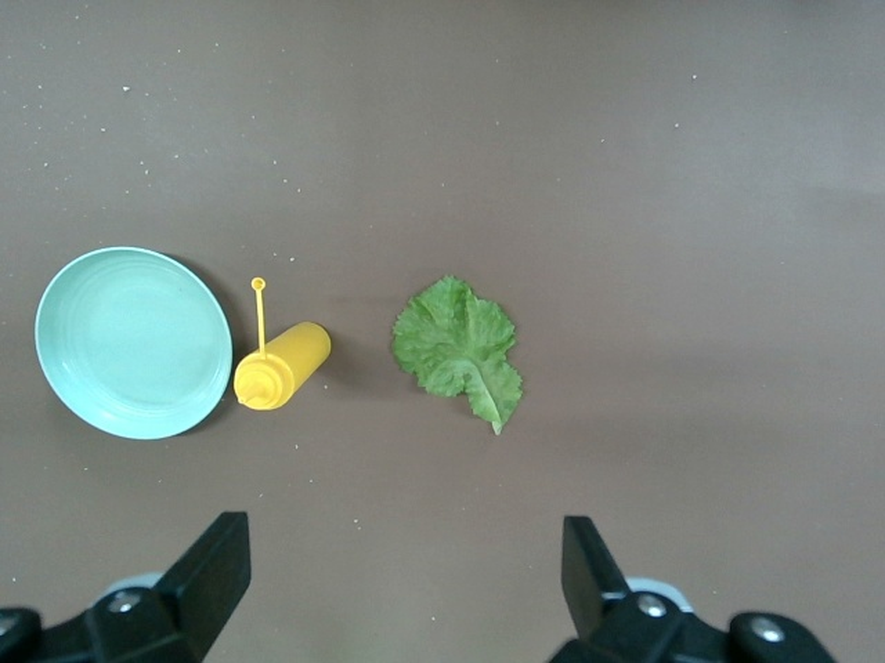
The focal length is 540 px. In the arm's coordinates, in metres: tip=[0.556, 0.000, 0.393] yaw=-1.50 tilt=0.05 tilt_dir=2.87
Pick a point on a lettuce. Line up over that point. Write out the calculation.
Lettuce: at (452, 337)
Where the gripper would land: (438, 330)
Gap right in the image ~ 0.015 m
Gap up in the image ~ -0.007 m
Image right, in the arm's axes = (cos(yaw), sin(yaw)) = (cos(-1.50), sin(-1.50)) = (0.071, -0.997)
Image up, in the arm's axes = (-sin(yaw), cos(yaw)) = (0.997, 0.071)
Move = gap right * image right + gap up * image up = 0.015 * (0.071, -0.997) + (-0.007) * (0.997, 0.071) = (-0.006, -0.015) m
New position = tip + move = (0.556, 0.000) + (-0.006, -0.015) = (0.550, -0.015) m
Length of the move = sqrt((-0.006)**2 + (-0.015)**2) = 0.016 m
Lined up before moving (within 0.02 m)? 0.016 < 0.02, so yes
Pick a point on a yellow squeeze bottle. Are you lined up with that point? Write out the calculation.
Yellow squeeze bottle: at (271, 373)
Where the gripper would land: (438, 330)
Gap right in the image ~ -0.125 m
Gap up in the image ~ -0.010 m
Image right, in the arm's axes = (cos(yaw), sin(yaw)) = (cos(-1.50), sin(-1.50)) = (0.071, -0.997)
Image up, in the arm's axes = (-sin(yaw), cos(yaw)) = (0.997, 0.071)
Move = gap right * image right + gap up * image up = -0.125 * (0.071, -0.997) + (-0.010) * (0.997, 0.071) = (-0.019, 0.124) m
New position = tip + move = (0.556, 0.000) + (-0.019, 0.124) = (0.537, 0.124) m
Length of the move = sqrt((-0.019)**2 + 0.124**2) = 0.125 m
Lined up (within 0.02 m)? 0.125 >= 0.02, so no
